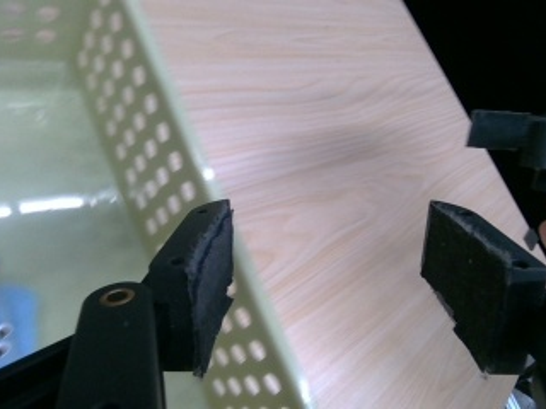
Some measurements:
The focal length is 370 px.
Is the point at 166,285 in front of the point at 215,363, as seen from the camera?
A) Yes B) No
A
How far does the point at 89,190 lie from the point of view of this shot?
A) 12.6 inches B) 19.2 inches C) 8.4 inches D) 29.0 inches
C
camera to the point at 333,96 distance pls
A) 14.9 inches B) 69.4 inches C) 32.2 inches D) 149.6 inches
A
Compare the depth of the point at 381,36 and the point at 468,329; which is closer to the camera?
A) the point at 468,329 B) the point at 381,36
A
